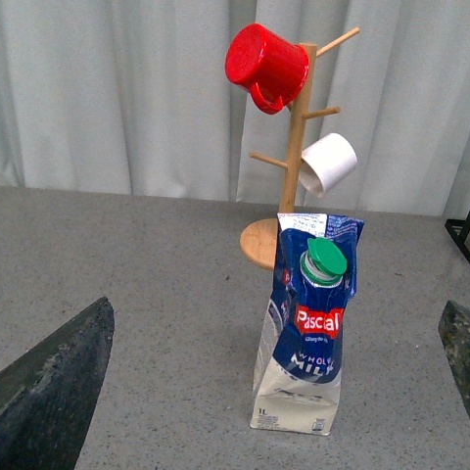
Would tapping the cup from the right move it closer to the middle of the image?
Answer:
Yes.
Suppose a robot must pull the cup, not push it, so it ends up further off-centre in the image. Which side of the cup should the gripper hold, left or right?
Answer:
Right.
